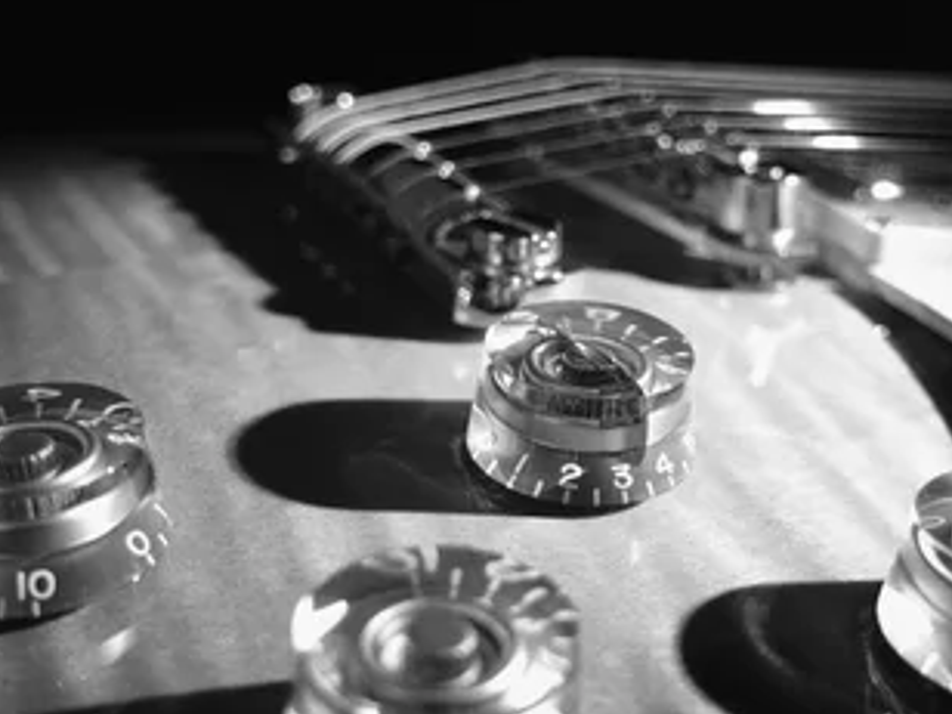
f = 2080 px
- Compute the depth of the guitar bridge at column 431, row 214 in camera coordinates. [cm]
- 28.8 cm
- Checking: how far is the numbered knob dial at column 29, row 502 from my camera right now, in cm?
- 20.9 cm
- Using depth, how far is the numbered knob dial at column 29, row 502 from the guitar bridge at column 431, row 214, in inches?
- 3.7 in
